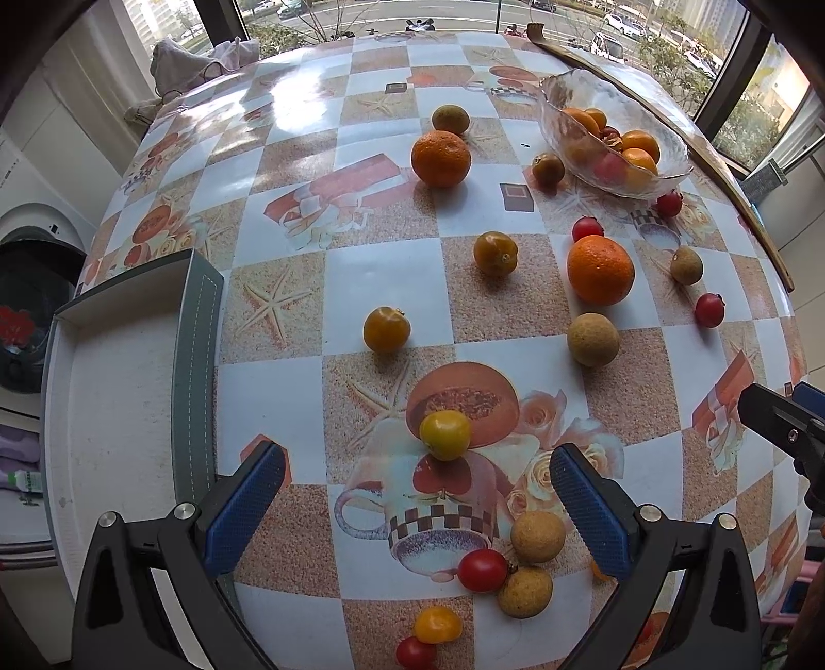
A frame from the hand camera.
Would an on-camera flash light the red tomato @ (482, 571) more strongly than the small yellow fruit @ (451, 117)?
Yes.
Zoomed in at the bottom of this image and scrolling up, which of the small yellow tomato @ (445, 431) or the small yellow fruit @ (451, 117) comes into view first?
The small yellow tomato.
